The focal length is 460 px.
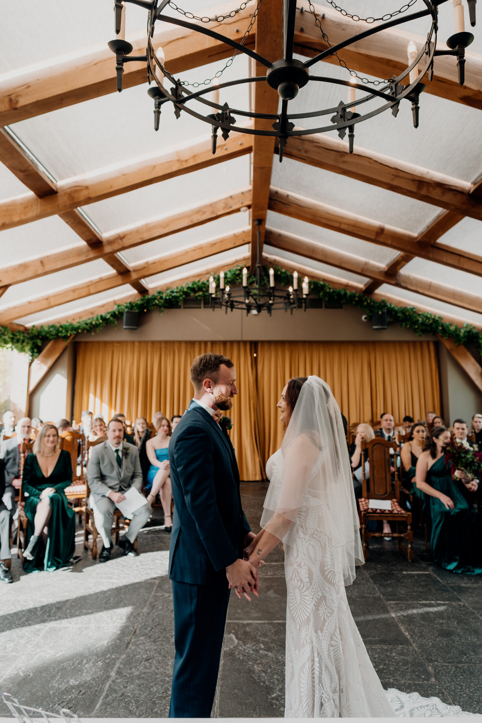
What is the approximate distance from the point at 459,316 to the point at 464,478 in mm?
5389

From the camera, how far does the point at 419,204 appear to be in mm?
5602

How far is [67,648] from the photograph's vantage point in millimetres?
2791

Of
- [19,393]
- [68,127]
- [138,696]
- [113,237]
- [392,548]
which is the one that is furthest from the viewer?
[19,393]

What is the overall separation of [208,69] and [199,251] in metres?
4.15

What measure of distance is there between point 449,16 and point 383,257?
4737 mm

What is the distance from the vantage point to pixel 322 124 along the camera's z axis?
483 cm

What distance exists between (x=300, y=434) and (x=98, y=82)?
9.53ft

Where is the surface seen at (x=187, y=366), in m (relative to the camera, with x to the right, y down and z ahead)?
(-1.17, 0.11, 10.15)

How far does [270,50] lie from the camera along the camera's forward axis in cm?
322

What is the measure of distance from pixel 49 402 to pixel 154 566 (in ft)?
21.2

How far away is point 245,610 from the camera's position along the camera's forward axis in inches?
134

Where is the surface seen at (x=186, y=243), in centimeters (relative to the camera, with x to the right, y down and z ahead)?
(-93, -201, 789)

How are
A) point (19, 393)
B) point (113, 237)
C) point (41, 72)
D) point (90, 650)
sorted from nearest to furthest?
point (90, 650), point (41, 72), point (113, 237), point (19, 393)

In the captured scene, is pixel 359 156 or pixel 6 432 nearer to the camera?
pixel 359 156

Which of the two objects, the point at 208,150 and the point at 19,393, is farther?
the point at 19,393

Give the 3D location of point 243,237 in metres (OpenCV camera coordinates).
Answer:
(0.04, -2.21, 8.31)

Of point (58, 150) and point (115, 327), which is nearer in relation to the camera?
point (58, 150)

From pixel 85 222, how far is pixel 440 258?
4.76m

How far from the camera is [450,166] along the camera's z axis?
4.64m

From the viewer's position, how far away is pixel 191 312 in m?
9.76

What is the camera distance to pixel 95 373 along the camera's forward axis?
1022 centimetres

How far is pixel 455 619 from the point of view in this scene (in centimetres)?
321
